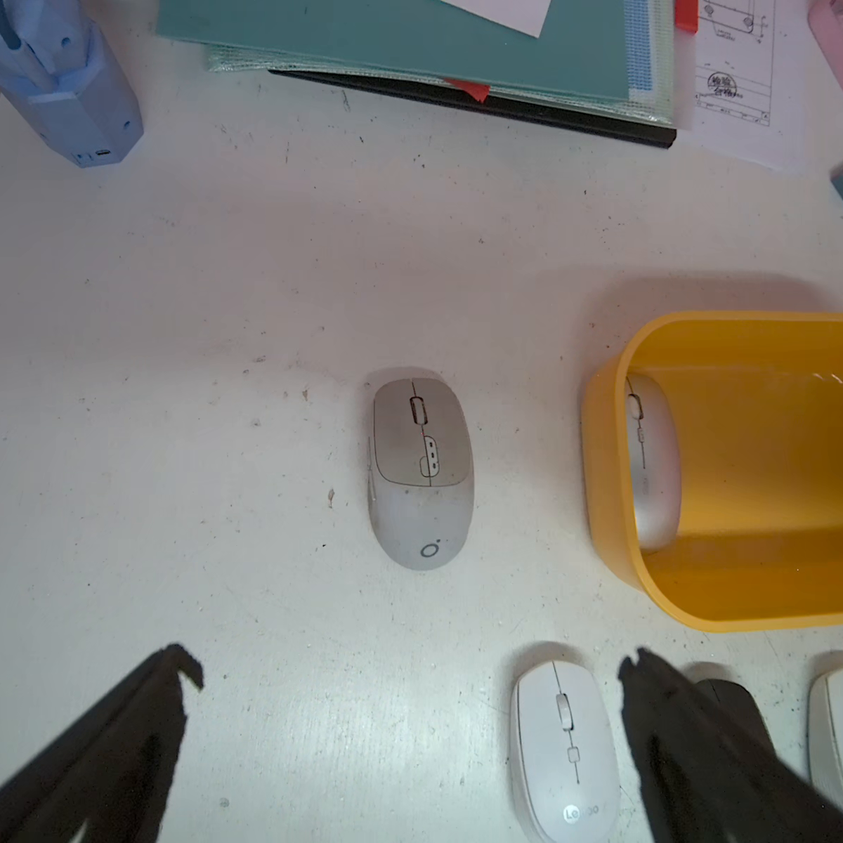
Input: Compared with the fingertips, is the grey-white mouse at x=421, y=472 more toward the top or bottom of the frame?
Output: Top
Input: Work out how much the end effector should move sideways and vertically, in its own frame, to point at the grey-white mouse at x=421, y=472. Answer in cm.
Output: right 1.2 and down 5.9
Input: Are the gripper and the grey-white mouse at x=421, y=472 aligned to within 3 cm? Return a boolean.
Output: False
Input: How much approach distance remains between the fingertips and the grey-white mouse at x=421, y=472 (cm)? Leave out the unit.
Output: 16.1
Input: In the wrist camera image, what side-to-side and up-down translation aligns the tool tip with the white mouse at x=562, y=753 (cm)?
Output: right 9.5 and down 20.5
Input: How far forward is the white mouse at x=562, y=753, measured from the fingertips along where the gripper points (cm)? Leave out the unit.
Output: 10.2
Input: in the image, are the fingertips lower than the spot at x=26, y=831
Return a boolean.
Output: False
